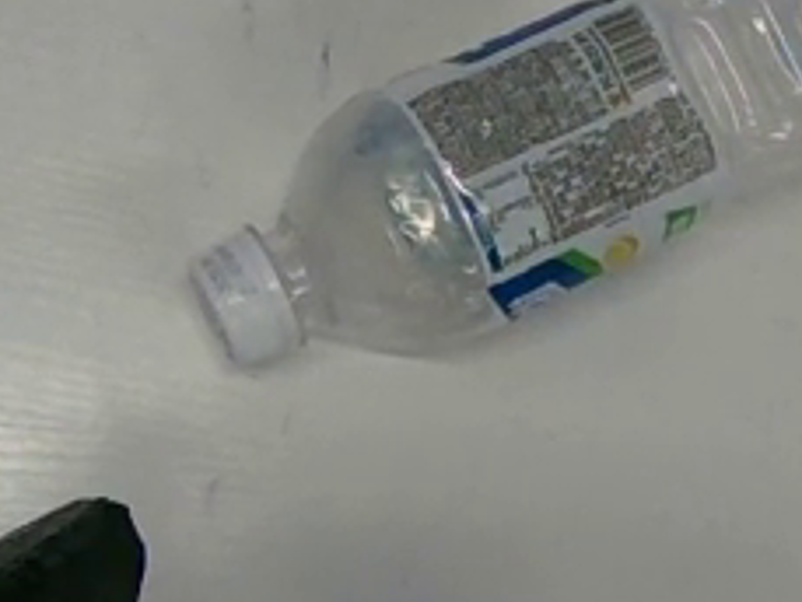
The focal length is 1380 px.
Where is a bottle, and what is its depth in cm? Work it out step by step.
Location: (537, 162)
Edge pixels: (497, 39), (603, 272)
Span in pixels = sqrt((603 - 497)^2 + (272 - 39)^2) = 256 px
True span: about 6.2 cm
Depth = focal length * true span / span in pixels = 1380 * 6.2 / 256 = 33.4 cm
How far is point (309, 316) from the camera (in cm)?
33.6
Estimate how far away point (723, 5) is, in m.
0.35
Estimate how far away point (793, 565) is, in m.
0.41
